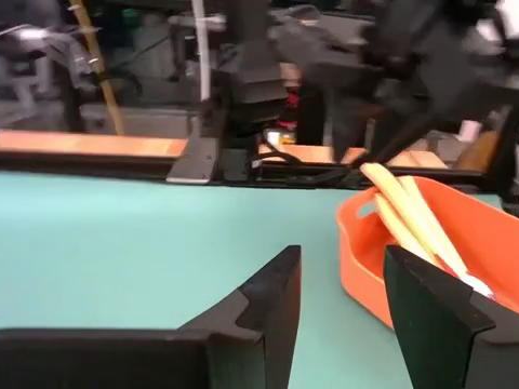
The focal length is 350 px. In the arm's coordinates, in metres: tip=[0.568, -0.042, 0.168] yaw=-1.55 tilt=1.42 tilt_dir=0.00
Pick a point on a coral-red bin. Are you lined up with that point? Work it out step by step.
Coral-red bin: pixel (479, 259)
Where the gripper would land, going straight down: below the picture
Gap right in the picture ≈ 0.172 m
Gap up in the picture ≈ 0.187 m
Picture right, in the arm's axes = (cos(yaw), sin(yaw)) = (cos(-1.55), sin(-1.55)) = (0.021, -1.000)
Picture up, in the arm's axes = (-sin(yaw), cos(yaw)) = (1.000, 0.021)
Move = gap right * picture right + gap up * picture up = 0.172 * (0.021, -1.000) + 0.187 * (1.000, 0.021) = (0.191, -0.168) m
Target = tip + move = (0.568, -0.042) + (0.191, -0.168) = (0.759, -0.210) m
Length of the move = sqrt(0.191^2 + (-0.168)^2) = 0.254 m
Lined up (within 0.02 m)? 0.254 >= 0.02, so no
